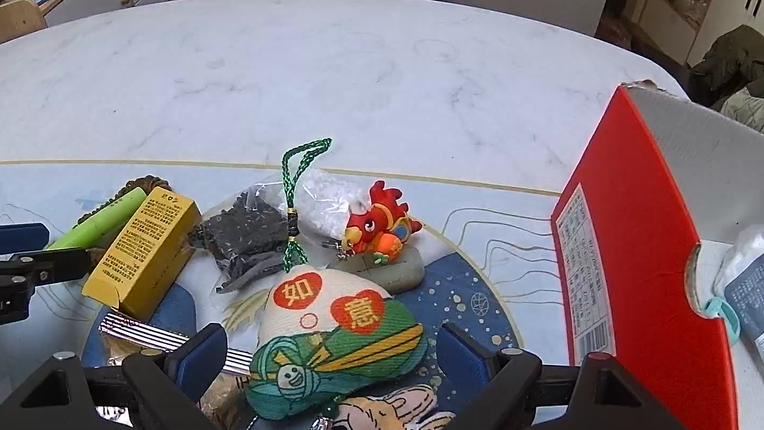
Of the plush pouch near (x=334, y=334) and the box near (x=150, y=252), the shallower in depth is the plush pouch.
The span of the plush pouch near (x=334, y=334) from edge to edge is 7 centimeters.
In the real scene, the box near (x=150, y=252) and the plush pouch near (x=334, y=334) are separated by 11 centimeters, point to point.
